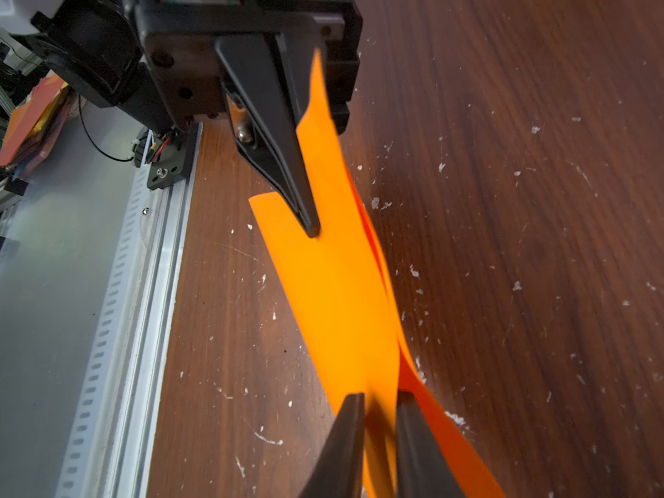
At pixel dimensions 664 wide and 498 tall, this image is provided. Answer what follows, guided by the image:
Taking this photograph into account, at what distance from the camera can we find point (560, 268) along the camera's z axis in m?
0.15

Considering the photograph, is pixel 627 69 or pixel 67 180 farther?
pixel 67 180

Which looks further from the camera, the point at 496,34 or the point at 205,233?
the point at 205,233

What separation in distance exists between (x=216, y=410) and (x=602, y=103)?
1.148ft

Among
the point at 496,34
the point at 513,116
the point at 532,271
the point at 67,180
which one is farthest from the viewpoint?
the point at 67,180

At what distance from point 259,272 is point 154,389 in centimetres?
15.0

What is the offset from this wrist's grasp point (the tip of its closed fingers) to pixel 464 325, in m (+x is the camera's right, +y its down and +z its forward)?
(0.070, -0.007, 0.070)

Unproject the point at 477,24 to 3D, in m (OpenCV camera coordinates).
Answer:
(0.126, -0.181, 0.228)

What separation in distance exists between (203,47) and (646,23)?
0.893ft

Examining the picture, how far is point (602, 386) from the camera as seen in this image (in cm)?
12.4

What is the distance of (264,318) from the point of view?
0.24m

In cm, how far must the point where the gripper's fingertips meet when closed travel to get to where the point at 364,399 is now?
0.6

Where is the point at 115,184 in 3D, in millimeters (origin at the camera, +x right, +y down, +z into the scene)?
(-325, -91, 471)

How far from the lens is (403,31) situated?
0.27 meters

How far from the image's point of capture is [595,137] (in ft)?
0.52

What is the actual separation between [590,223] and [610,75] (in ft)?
0.33

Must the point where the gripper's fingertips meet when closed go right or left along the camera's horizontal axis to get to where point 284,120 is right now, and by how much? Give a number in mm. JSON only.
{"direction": "left", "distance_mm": 32}

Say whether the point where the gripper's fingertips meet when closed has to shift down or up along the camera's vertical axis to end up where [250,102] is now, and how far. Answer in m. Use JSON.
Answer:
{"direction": "up", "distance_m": 0.108}

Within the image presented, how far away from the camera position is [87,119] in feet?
1.99

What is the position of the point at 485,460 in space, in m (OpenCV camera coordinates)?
(0.082, 0.105, 0.140)

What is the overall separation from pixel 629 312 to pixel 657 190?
2.67 inches

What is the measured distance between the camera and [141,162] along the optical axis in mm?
426

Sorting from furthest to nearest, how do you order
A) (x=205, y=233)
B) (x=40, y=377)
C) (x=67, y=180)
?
(x=67, y=180), (x=40, y=377), (x=205, y=233)

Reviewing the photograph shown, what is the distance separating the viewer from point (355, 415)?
0.08m

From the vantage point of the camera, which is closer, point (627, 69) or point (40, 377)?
point (627, 69)

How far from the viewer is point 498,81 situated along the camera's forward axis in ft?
0.67

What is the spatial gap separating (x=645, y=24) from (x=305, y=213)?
0.838ft
